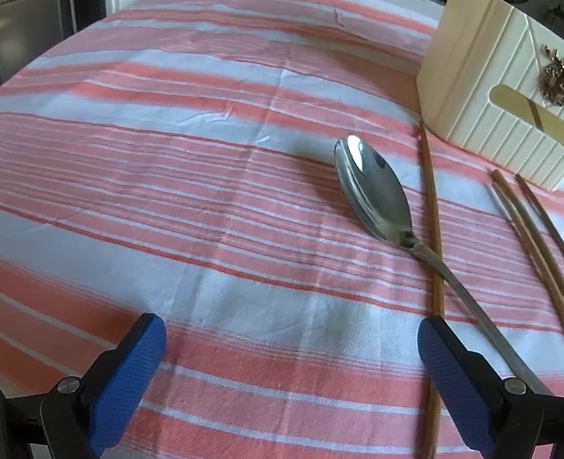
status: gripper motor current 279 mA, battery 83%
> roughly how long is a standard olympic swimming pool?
50 metres
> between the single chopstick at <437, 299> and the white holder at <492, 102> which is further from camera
white holder
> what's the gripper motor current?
the gripper motor current is 279 mA.
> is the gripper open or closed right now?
it's open, with its two fingers spread wide apart.
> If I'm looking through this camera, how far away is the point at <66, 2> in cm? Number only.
50.1
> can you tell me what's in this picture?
a metal spoon and some thin brown sticks lie on a red and white striped cloth near a cream ridged container, with two dark gripper fingers at the bottom.
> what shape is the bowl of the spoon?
it's oval.
